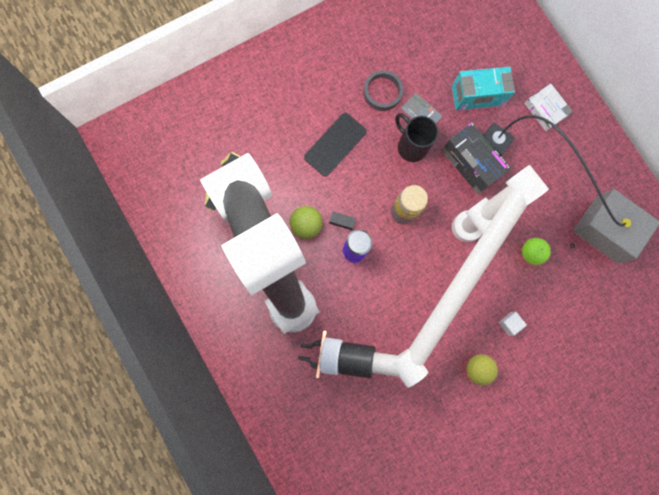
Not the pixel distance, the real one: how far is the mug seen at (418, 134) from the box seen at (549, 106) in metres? ~0.31 metres.
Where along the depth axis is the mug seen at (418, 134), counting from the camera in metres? ~1.34 metres.
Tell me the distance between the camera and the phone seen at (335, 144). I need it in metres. ~1.32 metres.
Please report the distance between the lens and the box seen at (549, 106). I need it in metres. ~1.34 metres.
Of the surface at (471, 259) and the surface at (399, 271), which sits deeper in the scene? The surface at (399, 271).
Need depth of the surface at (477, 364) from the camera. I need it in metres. ~1.21 metres.
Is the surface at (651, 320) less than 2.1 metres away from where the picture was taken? Yes.
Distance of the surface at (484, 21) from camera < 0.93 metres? No.
